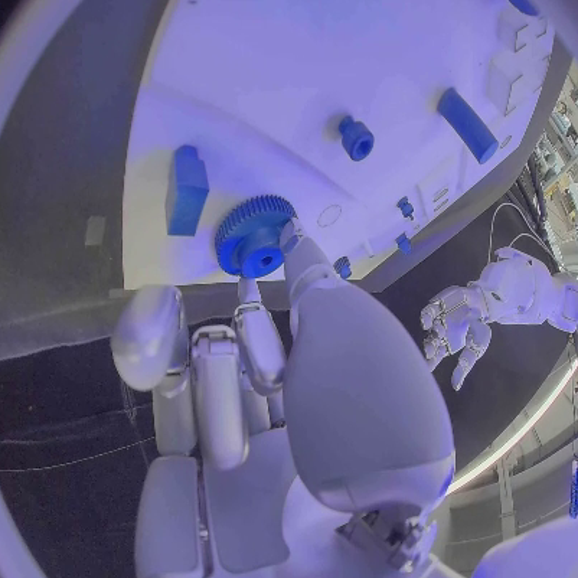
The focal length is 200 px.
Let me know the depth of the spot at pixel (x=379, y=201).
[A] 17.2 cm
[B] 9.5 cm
A

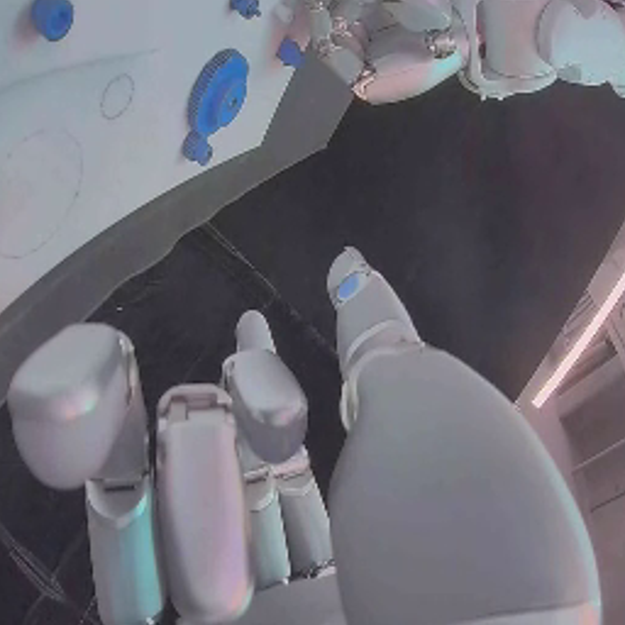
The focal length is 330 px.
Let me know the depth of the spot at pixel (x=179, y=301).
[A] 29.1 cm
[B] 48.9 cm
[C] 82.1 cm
C

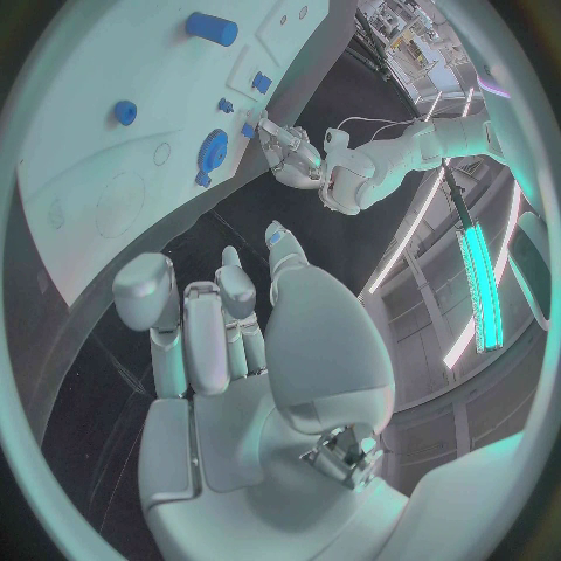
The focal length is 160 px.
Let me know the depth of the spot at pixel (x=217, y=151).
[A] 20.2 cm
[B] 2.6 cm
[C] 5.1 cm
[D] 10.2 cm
A

